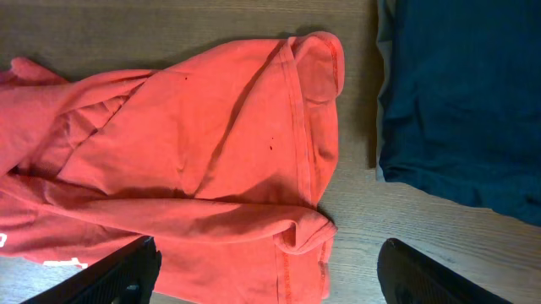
the cloth near (181, 154) L/R of the fingertips = left
the cloth near (181, 154) offset from fingertips along pointing direction = 224 millimeters
